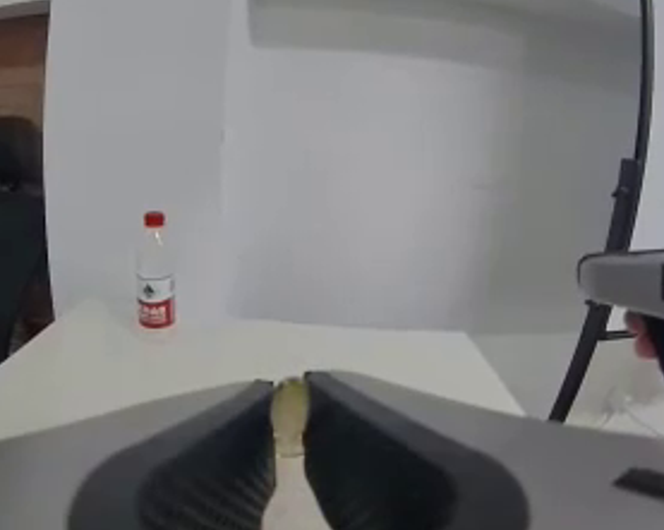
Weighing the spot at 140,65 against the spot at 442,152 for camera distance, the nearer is the spot at 140,65.
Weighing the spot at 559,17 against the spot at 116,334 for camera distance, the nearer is the spot at 116,334.
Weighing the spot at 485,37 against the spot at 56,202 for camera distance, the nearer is the spot at 56,202.
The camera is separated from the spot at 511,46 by 0.70 m.
